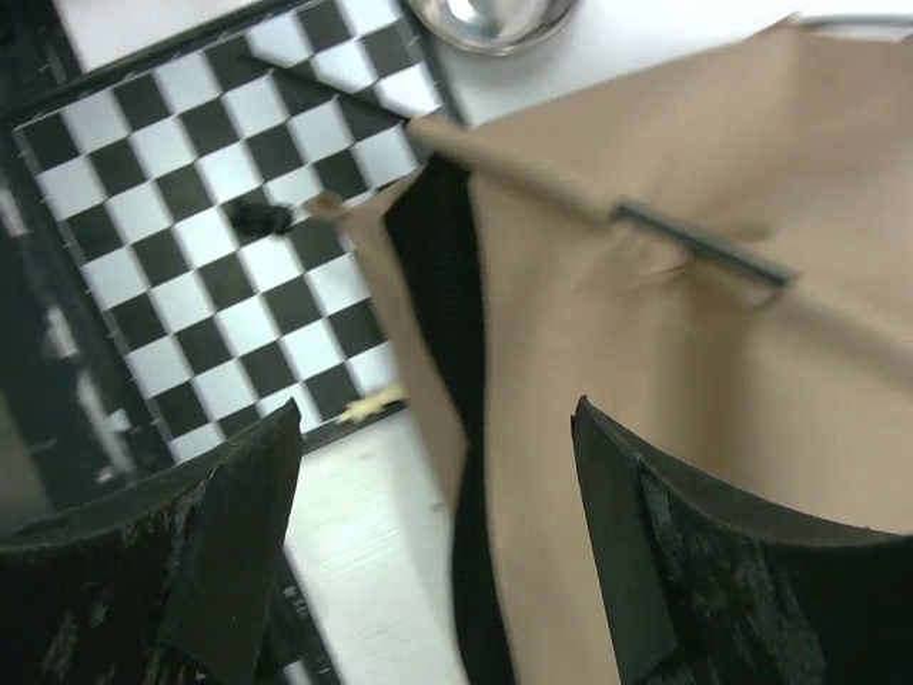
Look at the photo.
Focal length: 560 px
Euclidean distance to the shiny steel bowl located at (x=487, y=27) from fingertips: 39 cm
